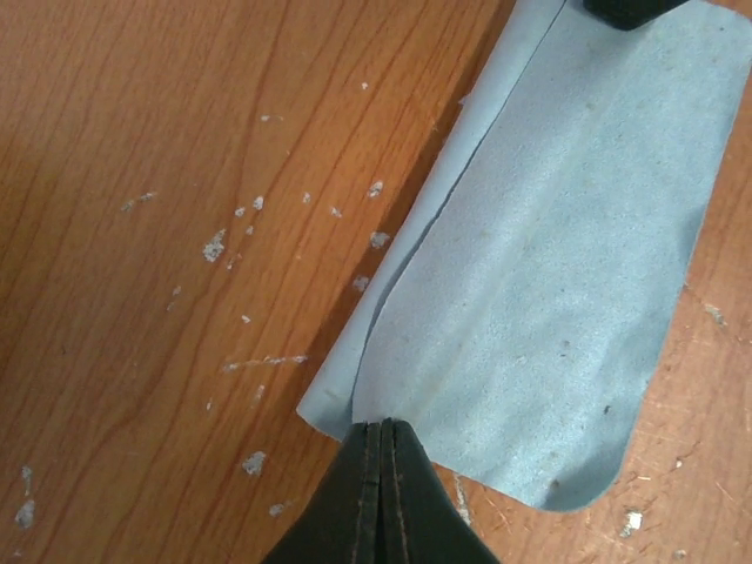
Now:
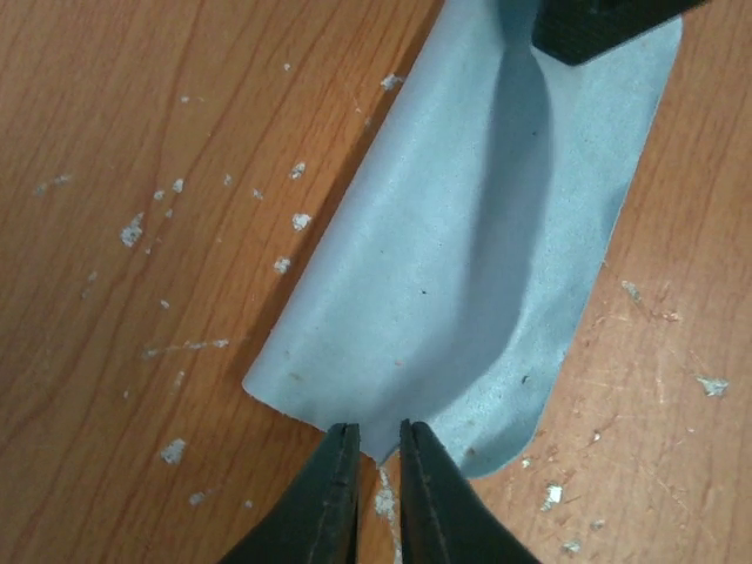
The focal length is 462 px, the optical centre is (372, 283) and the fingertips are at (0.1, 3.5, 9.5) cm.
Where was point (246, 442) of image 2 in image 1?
[323, 457]
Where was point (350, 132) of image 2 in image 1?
[428, 151]
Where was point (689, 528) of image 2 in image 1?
out of view
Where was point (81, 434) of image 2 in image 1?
[167, 442]
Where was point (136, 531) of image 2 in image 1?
[219, 539]
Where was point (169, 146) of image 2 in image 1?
[250, 164]
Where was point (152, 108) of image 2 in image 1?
[233, 127]
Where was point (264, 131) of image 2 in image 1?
[343, 149]
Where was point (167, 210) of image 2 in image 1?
[248, 227]
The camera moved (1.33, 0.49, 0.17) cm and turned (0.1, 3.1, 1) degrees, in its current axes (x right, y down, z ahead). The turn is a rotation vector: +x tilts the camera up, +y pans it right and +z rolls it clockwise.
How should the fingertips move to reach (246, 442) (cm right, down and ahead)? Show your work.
In image 1: (323, 457)
Lens distortion: small
Without the rotation = (323, 457) rotated by (-0.1, -3.1, -1) degrees = (301, 460)
Parallax in x = 301 - 246 = 55 px
Pixels from centre = 301 - 372 = -71 px
Depth = (focal length × move right - pixels from centre × move ahead) / parallax = (462 × 1.33 - (-71) × 0.17) / 55 = (614.46 - (-12.07)) / 55 = 626.53 / 55 = 11.4 cm
Right of the camera = (x - centre x) × depth / focal length = (246 - 372) × 11.4 / 462 = -3.1 cm
Down from the camera = (y - centre y) × depth / focal length = (442 - 283) × 11.4 / 462 = 3.9 cm
From the fingertips = (right, down, depth) - fingertips = (-3.1, 3.9, 11.4) - (0.1, 3.5, 9.5) = (-3.2, 0.4, 1.9) cm
Would closing now pinch that exact spot? maybe
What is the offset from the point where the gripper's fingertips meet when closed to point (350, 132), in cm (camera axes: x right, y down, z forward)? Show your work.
In image 1: (428, 151)
Lens distortion: small
Without the rotation = (428, 151) rotated by (-0.1, -3.1, -1) degrees = (400, 152)
Parallax in x = 400 - 350 = 50 px
Pixels from centre = 400 - 372 = 28 px
Depth = (focal length × move right - pixels from centre × move ahead) / parallax = (462 × 1.33 - 28 × 0.17) / 50 = (614.46 - 4.76) / 50 = 609.7 / 50 = 12.2 cm
Right of the camera = (x - centre x) × depth / focal length = (350 - 372) × 12.2 / 462 = -0.6 cm
Down from the camera = (y - centre y) × depth / focal length = (132 - 283) × 12.2 / 462 = -4.0 cm
From the fingertips = (right, down, depth) - fingertips = (-0.6, -4.0, 12.2) - (0.1, 3.5, 9.5) = (-0.7, -7.5, 2.7) cm
Would closing now pinch that exact spot? no
